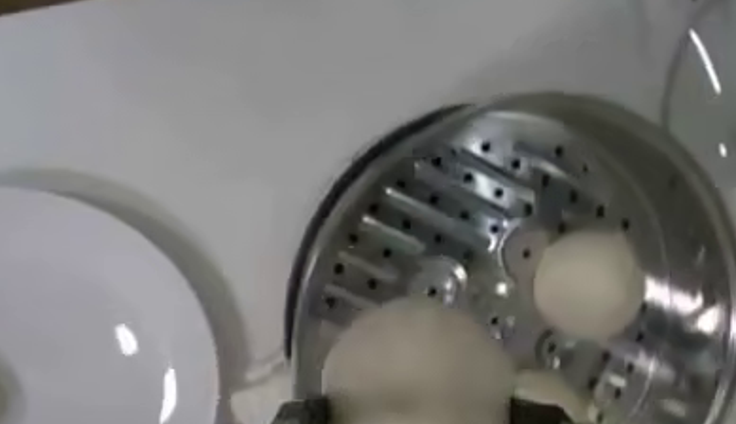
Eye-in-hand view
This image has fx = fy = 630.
(1) Work out how far point (706,161) is from the camera's viewpoint. I need it in centimetres.
Solution: 61.9 centimeters.
(2) Which one is more in the foreground, point (218,271) or point (725,220)?
Solution: Point (725,220).
(3) depth of the perforated tray at (430,220)
I need it in centimetres.
Solution: 41.9 centimeters.
(4) Which is closer to the camera if you compare point (595,139) and point (205,351)?
Solution: Point (595,139).
